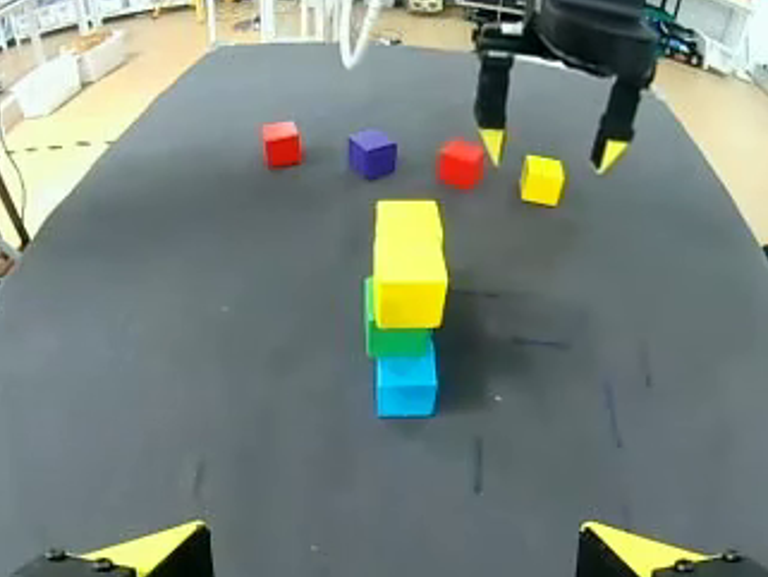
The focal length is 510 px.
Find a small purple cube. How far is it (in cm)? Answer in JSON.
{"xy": [374, 149], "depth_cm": 39.0}
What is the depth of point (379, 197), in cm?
39.5
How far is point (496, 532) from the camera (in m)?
0.237
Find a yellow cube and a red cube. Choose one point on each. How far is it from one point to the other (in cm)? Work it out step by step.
Yellow cube: at (410, 276), depth: about 21.4 cm
Red cube: at (283, 142), depth: about 40.3 cm
Gap across the image: about 18.9 cm
Depth gap = 40.3 - 21.4 = 18.9 cm
Total distance = sqrt(gap across the image^2 + depth gap^2) = sqrt(18.9^2 + 18.9^2) = 26.7 cm
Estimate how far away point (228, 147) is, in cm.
44.0
